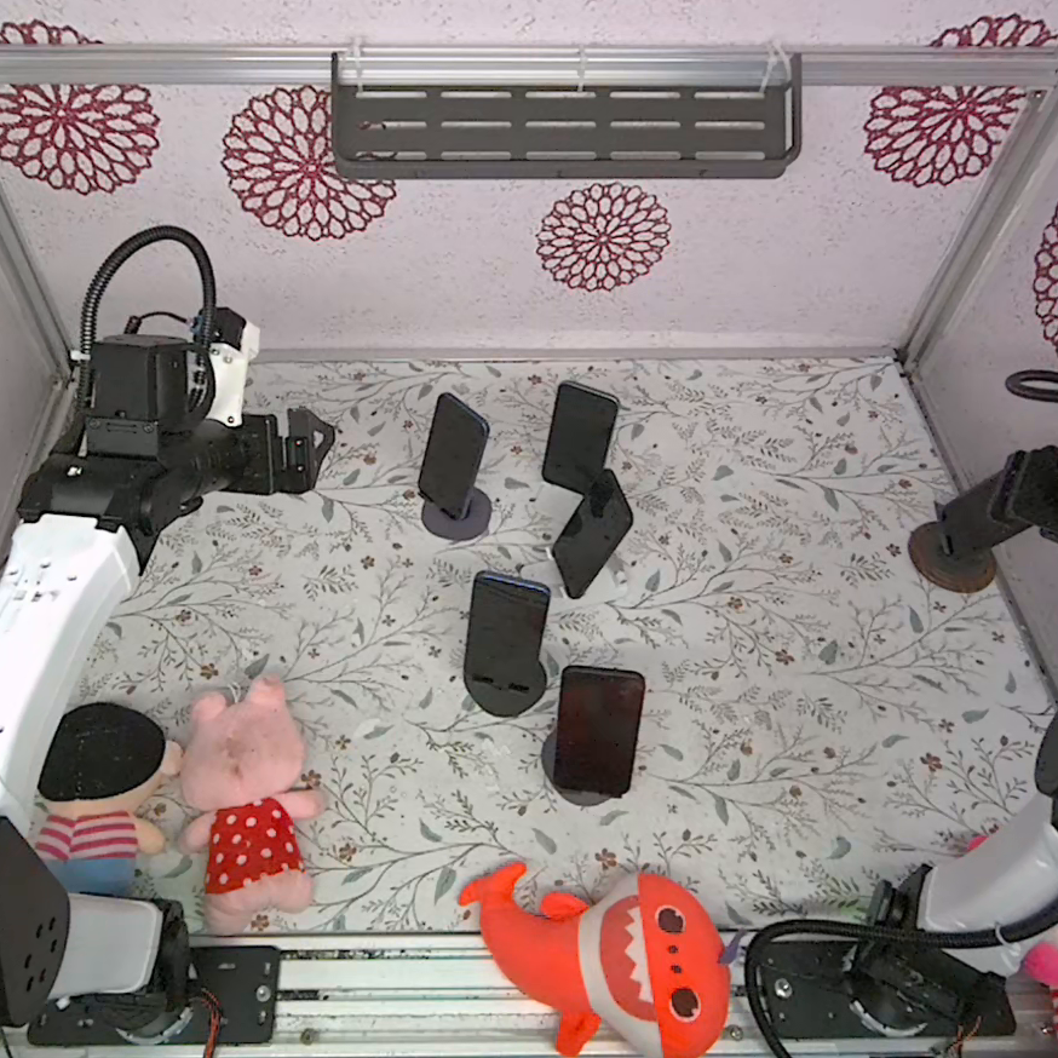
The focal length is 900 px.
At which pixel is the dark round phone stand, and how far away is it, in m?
(586, 798), 0.846 m
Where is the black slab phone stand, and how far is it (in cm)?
(500, 676), 88.9 cm
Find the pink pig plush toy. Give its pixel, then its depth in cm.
(243, 747), 81.7 cm
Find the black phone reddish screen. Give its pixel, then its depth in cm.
(599, 720), 78.8 cm
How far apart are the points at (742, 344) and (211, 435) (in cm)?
85.2
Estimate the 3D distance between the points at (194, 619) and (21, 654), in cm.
52.3
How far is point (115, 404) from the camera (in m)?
0.603
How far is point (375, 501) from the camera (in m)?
1.087
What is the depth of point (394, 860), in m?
0.829
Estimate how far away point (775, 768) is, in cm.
88.2
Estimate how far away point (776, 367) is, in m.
1.231
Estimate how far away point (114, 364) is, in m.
0.598
